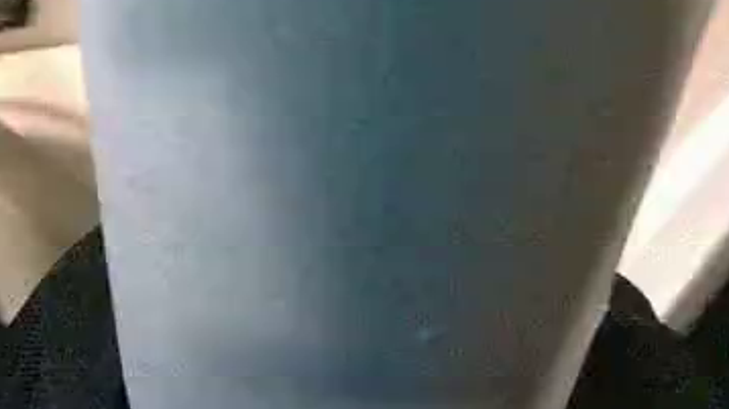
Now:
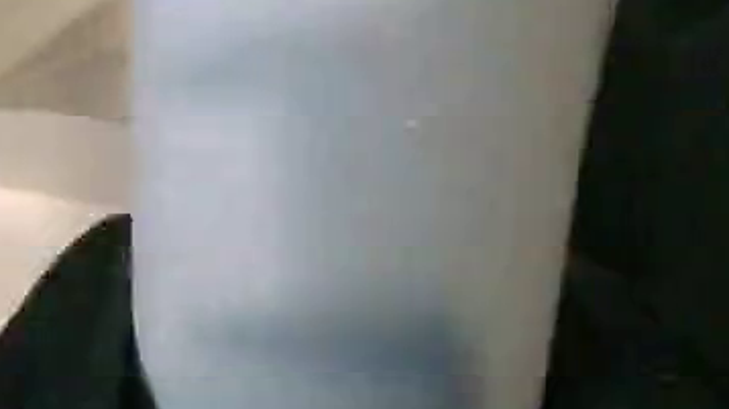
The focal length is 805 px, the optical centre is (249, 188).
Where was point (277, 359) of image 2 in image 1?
moved
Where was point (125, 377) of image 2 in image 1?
on the gripper
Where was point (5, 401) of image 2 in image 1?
on the gripper
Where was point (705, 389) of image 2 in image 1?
on the gripper
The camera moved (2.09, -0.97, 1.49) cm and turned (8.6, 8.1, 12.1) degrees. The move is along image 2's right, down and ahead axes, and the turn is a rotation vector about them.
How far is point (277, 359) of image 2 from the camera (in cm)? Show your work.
Match in image 1: it moved, so can't triangulate
Depth by eye ≈ 6.1 cm
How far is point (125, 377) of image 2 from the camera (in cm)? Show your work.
Match in image 1: it moves with the camera, so can't triangulate
Depth by eye ≈ 7.2 cm
